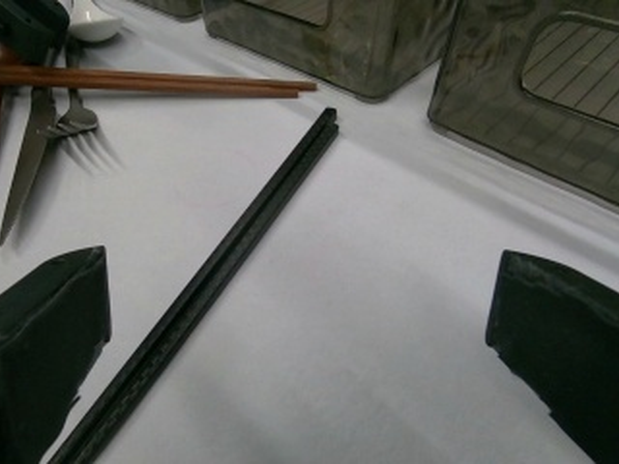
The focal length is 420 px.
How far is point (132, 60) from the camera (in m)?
0.28
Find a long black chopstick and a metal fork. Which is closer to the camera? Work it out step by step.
Long black chopstick: at (111, 410), depth ≈ 12.9 cm
Metal fork: at (76, 120), depth ≈ 23.5 cm
Comparison: 12.9 < 23.5
Closer to the camera: long black chopstick
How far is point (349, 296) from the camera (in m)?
0.15
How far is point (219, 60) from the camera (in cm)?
27.2
